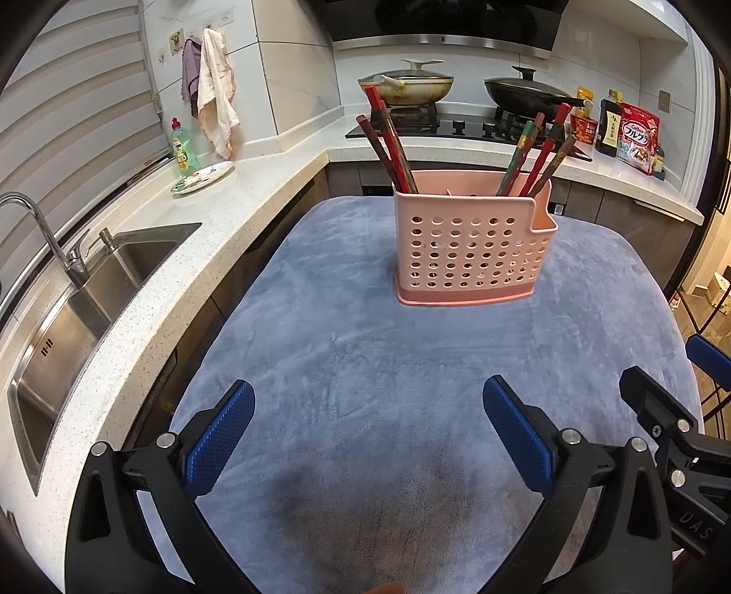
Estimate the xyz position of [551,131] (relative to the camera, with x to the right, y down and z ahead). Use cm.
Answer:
(16.1, -14.4, 17.5)

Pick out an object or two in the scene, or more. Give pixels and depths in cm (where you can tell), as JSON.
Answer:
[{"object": "plate", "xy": [201, 177], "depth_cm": 65.9}, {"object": "blue-grey cloth", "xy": [366, 366], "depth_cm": 28.4}, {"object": "pink perforated utensil basket", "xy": [473, 247], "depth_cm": 27.0}, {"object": "steel sink", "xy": [92, 293]}]

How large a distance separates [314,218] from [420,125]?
0.538m

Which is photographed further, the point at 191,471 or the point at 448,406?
the point at 448,406

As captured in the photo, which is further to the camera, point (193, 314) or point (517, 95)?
point (517, 95)

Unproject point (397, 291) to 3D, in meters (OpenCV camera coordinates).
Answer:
(0.039, -0.007, 0.353)

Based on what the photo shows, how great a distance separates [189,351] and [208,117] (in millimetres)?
688

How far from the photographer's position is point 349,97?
1.037m

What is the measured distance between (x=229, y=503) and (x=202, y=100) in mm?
883

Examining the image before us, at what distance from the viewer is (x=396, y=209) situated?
255 mm

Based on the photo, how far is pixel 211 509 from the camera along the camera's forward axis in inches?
7.00

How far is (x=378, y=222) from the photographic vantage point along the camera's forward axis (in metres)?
0.475

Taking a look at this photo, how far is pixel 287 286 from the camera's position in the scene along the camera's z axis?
381 millimetres

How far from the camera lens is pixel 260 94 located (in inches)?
23.08

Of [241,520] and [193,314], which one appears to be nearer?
[241,520]

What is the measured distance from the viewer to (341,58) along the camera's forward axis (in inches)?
35.22

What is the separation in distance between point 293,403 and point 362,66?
1.276 meters

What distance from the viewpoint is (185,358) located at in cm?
32.0
